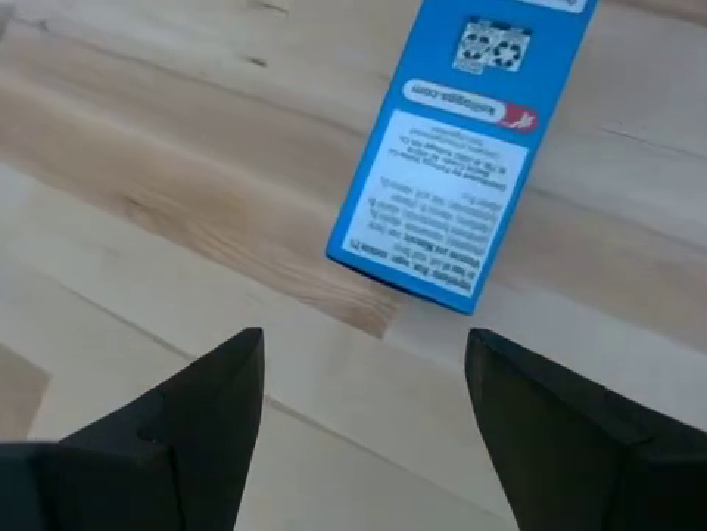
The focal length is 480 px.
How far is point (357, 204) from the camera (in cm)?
13.1
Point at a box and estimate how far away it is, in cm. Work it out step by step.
Location: (480, 78)
Edges: (385, 100), (533, 159)
Apparent size = sqrt((533 - 385)**2 + (159 - 100)**2) = 159 px
Actual size ~ 4.2 cm
Distance = focal length * actual size / apparent size = 480 * 4.2 / 159 = 12.7 cm
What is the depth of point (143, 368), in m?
0.231
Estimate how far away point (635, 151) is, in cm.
17.9
